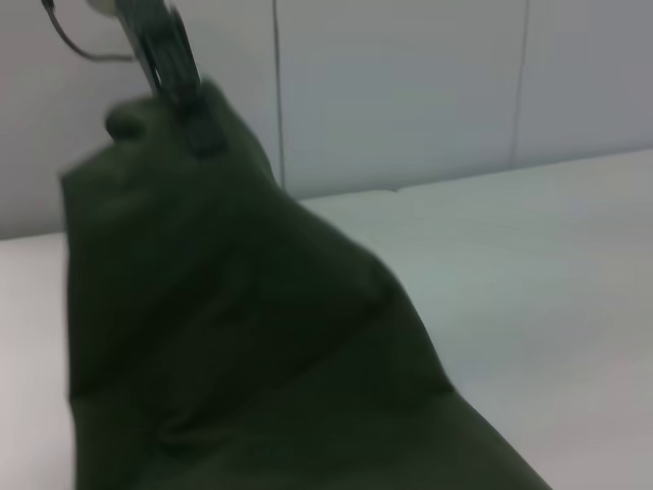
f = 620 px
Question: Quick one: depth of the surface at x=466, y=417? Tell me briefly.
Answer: The camera is separated from the surface at x=466, y=417 by 0.373 m.

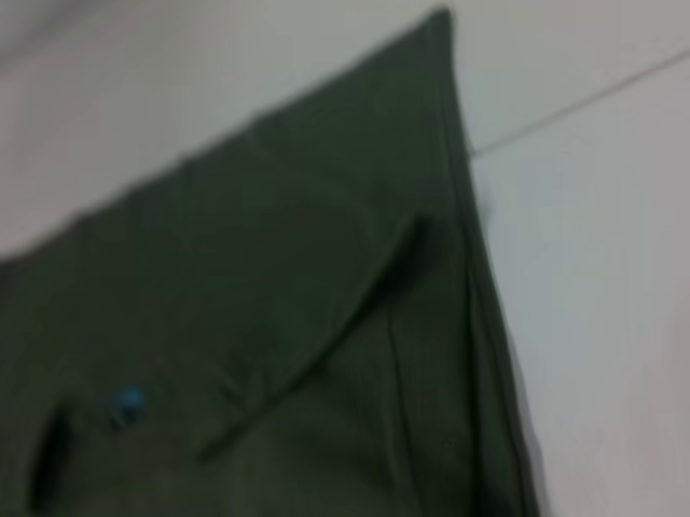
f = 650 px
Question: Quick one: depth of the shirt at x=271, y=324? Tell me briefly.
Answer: The camera is separated from the shirt at x=271, y=324 by 0.407 m.

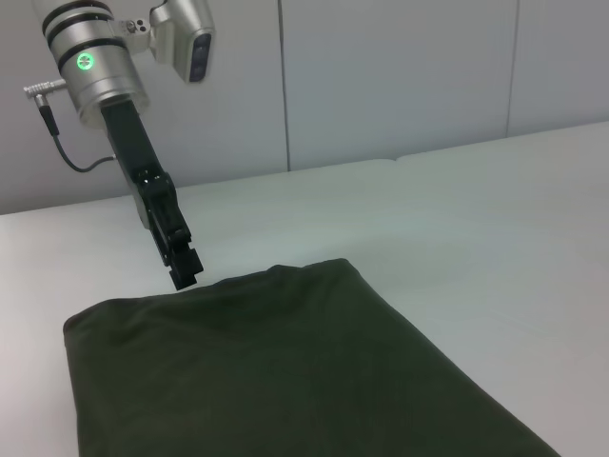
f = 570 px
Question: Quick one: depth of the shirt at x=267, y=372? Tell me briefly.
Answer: The camera is separated from the shirt at x=267, y=372 by 0.381 m.

